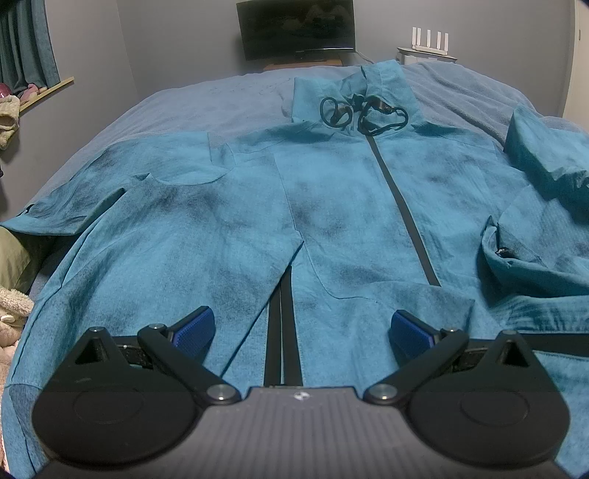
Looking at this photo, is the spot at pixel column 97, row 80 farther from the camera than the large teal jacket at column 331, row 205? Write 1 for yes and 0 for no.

1

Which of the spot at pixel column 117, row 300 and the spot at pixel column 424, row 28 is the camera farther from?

spot at pixel column 424, row 28

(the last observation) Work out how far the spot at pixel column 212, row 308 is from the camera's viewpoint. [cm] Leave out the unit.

16.6

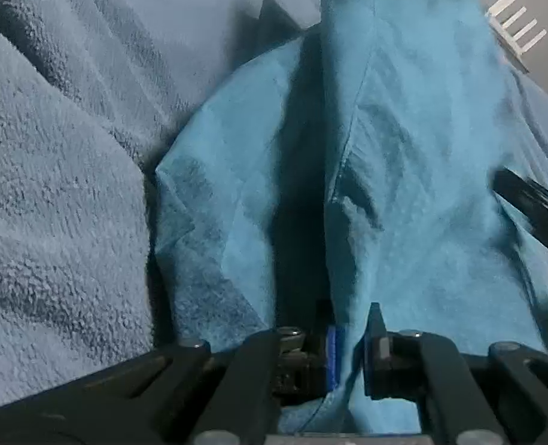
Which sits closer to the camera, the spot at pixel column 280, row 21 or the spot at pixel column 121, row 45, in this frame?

spot at pixel column 121, row 45

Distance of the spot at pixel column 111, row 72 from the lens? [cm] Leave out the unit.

21.1

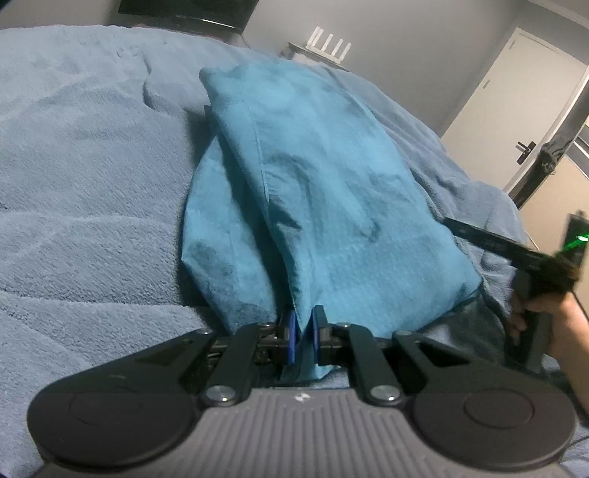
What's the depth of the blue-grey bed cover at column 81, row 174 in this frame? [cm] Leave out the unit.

18.5

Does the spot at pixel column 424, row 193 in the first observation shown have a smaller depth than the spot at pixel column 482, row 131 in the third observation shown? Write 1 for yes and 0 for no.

1

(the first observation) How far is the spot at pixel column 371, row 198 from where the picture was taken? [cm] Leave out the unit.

38.4

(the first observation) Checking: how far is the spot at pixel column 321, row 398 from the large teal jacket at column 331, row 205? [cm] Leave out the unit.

32.8

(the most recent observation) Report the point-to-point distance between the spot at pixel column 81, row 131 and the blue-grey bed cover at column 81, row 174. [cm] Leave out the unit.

7.5

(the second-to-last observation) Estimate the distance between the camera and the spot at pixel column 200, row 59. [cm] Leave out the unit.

28.2

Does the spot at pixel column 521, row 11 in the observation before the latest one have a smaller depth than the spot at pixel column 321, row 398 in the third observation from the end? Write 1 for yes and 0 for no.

0

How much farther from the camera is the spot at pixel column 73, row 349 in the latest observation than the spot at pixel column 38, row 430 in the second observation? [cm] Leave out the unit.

4.6

